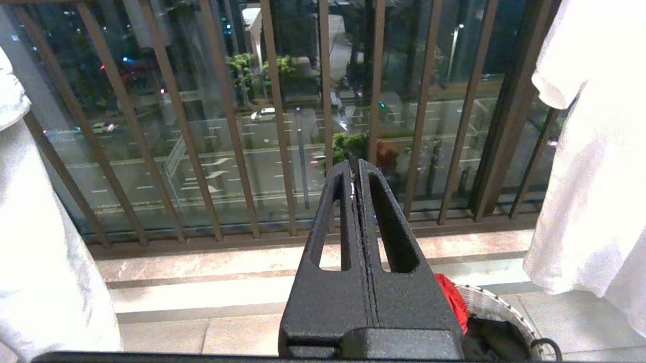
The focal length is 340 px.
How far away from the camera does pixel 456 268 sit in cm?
120.9

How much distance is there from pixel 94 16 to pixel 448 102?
0.95 m

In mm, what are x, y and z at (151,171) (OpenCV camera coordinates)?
(-550, -33, 1075)

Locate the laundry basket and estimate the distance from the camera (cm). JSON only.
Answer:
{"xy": [500, 308], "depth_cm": 88.6}

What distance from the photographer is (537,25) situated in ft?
2.77

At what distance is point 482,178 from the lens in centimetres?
112.1

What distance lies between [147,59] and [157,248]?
709 millimetres

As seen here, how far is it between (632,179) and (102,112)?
1.20 meters

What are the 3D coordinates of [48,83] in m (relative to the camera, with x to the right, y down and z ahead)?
(-0.746, -0.265, 0.912)

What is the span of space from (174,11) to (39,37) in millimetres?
354

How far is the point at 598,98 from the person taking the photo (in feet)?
1.57

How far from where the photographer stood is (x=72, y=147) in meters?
1.03

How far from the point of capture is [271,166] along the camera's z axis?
1.08m

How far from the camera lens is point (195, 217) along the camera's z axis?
1.21m

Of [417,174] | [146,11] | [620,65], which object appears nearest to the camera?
[620,65]

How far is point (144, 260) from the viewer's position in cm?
126.3

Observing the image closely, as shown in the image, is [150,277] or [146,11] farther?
[150,277]
